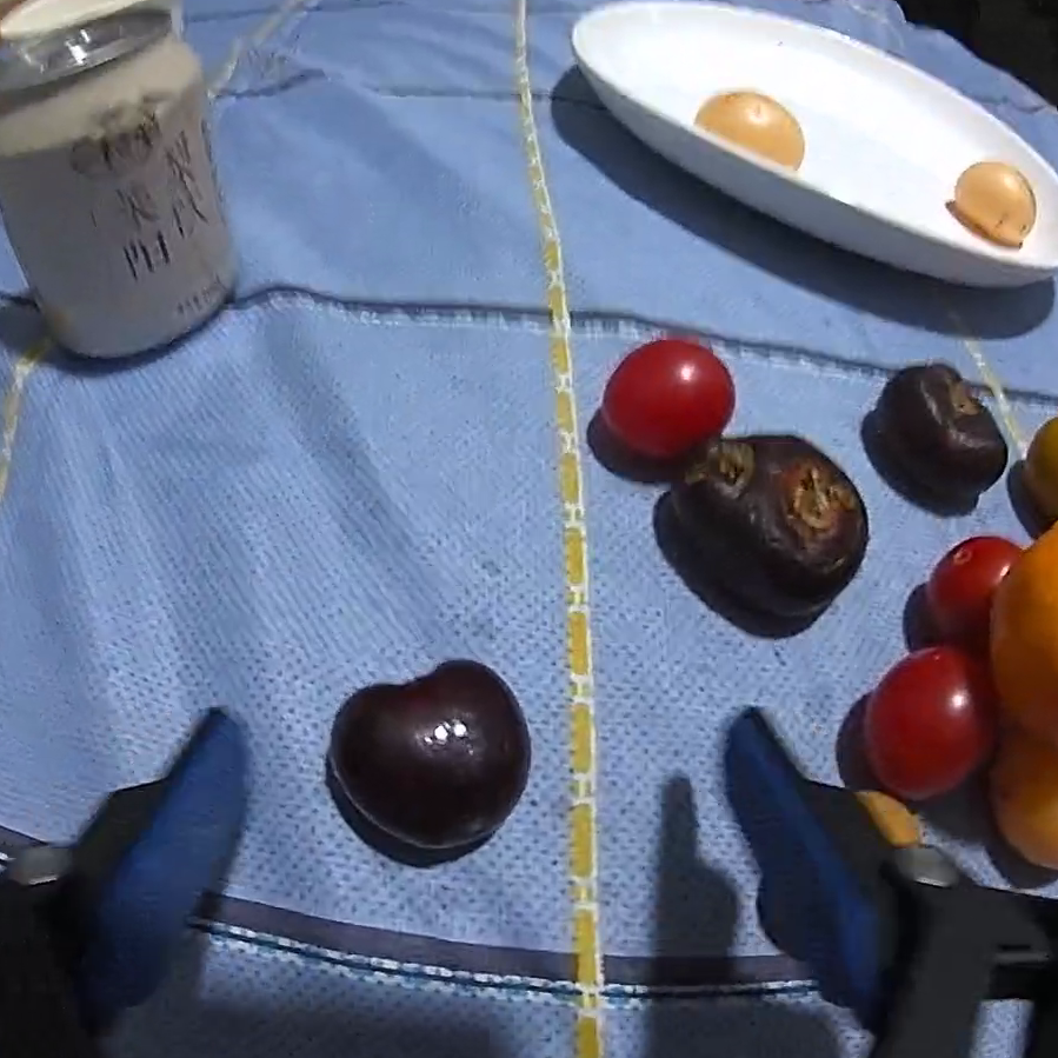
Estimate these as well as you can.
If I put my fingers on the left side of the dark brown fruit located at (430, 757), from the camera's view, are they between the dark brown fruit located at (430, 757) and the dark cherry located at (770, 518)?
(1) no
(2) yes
1
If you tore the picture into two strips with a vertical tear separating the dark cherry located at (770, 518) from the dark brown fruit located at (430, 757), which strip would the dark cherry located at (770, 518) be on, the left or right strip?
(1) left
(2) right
2
